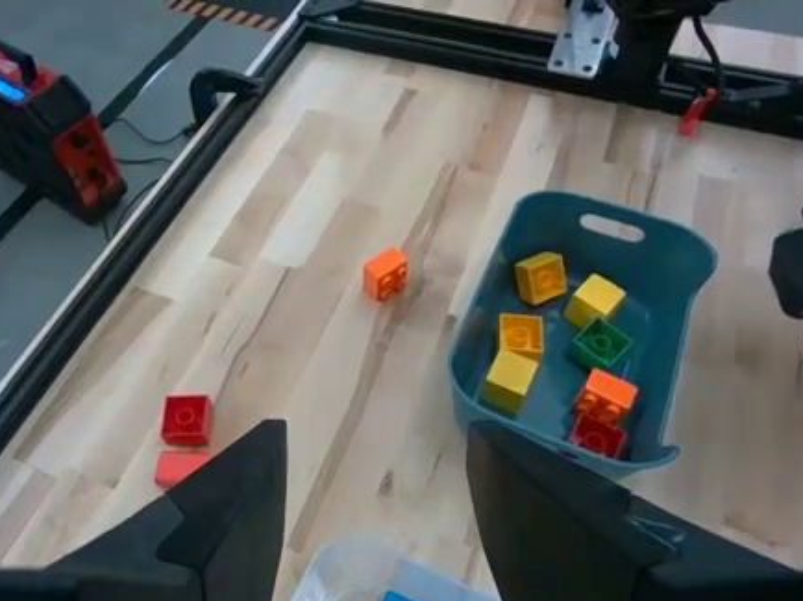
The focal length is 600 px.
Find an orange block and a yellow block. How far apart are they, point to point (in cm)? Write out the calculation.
Orange block: pixel (383, 274), depth: about 48.6 cm
Yellow block: pixel (598, 298), depth: about 45.8 cm
Offset across the image: about 16.3 cm
Depth offset = 48.6 - 45.8 = 2.8 cm
Distance = sqrt(offset across the image^2 + depth offset^2) = sqrt(16.3^2 + 2.8^2) = 16.5 cm
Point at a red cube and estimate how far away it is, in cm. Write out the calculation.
Position in the image: (185, 426)
Opposite edges: (185, 396), (185, 444)
Span in the image = 444 - 396 = 48 px
True span: about 3.7 cm
Depth = focal length * true span / span in the image = 600 * 3.7 / 48 = 46.2 cm
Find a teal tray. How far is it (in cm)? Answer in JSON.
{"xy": [655, 257], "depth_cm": 45.6}
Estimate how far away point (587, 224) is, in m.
0.52
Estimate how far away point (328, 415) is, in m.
0.46
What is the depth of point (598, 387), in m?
0.42
